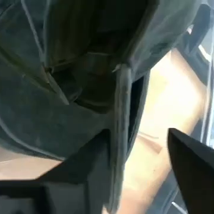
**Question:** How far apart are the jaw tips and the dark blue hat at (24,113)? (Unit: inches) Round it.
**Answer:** 6 inches

